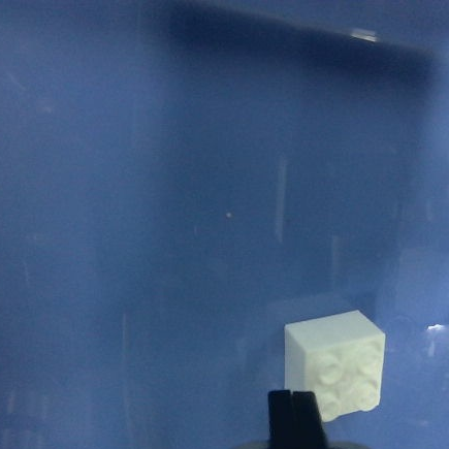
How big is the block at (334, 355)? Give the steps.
True size ≈ 3.8 cm
Opposite edges: (334, 315), (334, 418)
Size in pixels = 418 − 315 = 103 px
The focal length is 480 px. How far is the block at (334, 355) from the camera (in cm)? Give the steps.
Distance = focal length × true size ÷ size in pixels = 480 × 3.8 ÷ 103 = 17.7 cm
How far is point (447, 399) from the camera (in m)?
0.23
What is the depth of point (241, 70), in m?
0.14
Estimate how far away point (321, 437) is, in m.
0.13
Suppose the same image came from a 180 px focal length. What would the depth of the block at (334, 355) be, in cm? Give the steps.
Distance = focal length × true size ÷ size in pixels = 180 × 3.8 ÷ 103 = 6.6 cm
